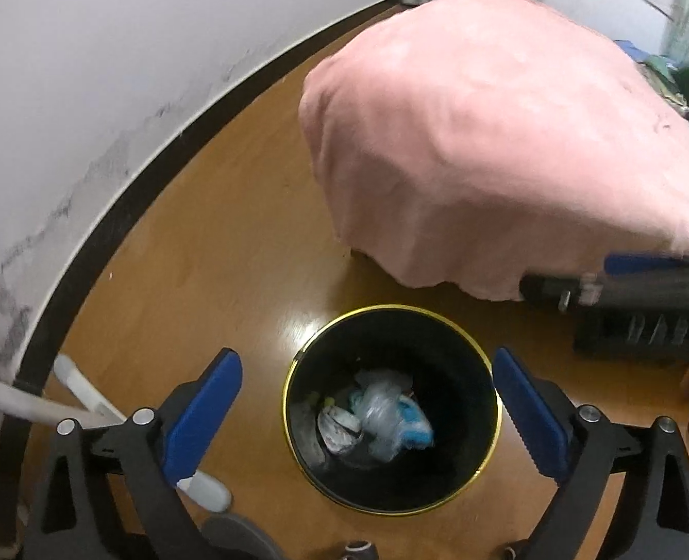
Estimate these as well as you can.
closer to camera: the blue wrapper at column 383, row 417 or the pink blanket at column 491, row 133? The pink blanket.
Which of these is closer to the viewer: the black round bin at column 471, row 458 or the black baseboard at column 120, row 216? The black round bin.
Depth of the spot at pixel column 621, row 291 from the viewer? Approximately 8 centimetres.
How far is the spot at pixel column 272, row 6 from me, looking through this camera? Approximately 77 centimetres.
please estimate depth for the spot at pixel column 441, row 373 Approximately 45 centimetres.
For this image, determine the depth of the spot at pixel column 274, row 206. Approximately 74 centimetres.
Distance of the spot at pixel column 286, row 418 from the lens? Approximately 30 centimetres.
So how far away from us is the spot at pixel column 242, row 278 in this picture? Approximately 64 centimetres.
